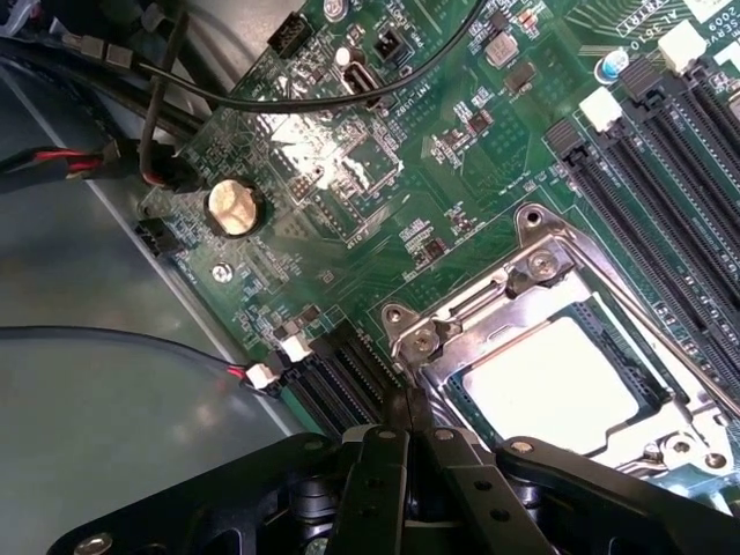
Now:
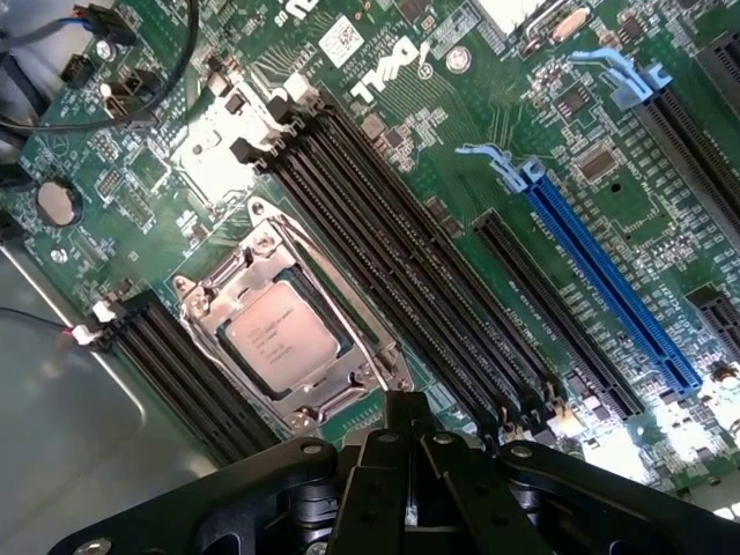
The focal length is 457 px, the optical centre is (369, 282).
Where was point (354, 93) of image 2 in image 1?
[720, 59]
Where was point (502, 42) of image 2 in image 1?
out of view
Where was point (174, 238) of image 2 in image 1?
[391, 255]
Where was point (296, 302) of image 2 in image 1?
[580, 347]
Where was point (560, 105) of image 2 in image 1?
out of view
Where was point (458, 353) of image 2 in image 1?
out of view
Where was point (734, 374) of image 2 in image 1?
out of view
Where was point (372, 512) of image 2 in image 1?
on the gripper
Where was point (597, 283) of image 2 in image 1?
out of view
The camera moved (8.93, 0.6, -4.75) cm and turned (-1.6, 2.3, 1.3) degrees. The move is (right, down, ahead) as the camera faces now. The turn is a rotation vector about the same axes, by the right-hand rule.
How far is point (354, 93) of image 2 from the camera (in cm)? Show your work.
Match in image 1: (720, 59)
Lens distortion: small
Without the rotation = (720, 59) rotated by (1.6, -2.3, -1.3) degrees = (691, 42)
Disparity in x = 691 - 354 = 337 px
Pixels from centre = 691 - 369 = 322 px
Depth = (focal length · move right - pixels from centre · move ahead) / disparity = (457 · 8.93 - 322 · (-4.75)) / 337 = (4081.01 - (-1529.5)) / 337 = 5610.51 / 337 = 16.6 cm
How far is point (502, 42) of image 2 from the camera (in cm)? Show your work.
Match in image 1: out of view, so can't triangulate
Depth by eye ≈ 14.7 cm
